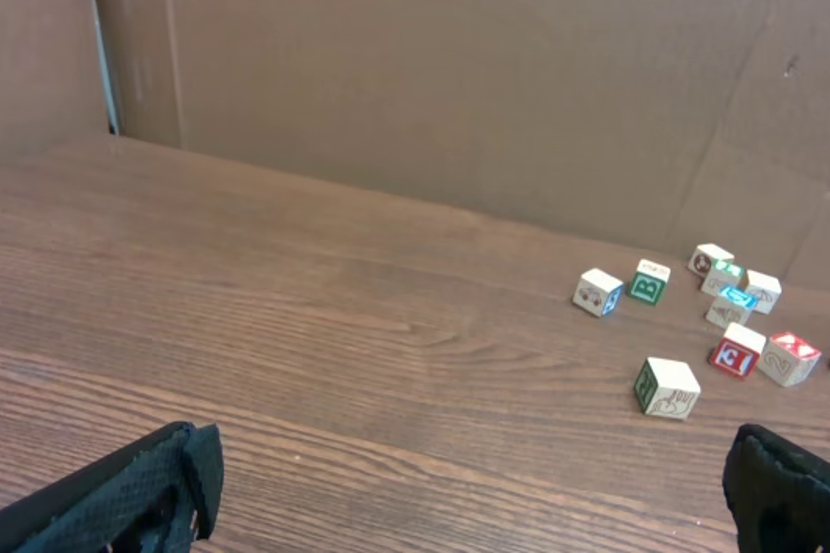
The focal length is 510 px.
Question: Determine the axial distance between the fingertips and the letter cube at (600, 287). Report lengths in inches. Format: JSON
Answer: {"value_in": 12.8}

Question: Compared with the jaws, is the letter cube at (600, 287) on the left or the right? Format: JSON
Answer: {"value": "right"}

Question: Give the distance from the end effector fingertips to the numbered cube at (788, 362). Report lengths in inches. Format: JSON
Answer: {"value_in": 16.2}

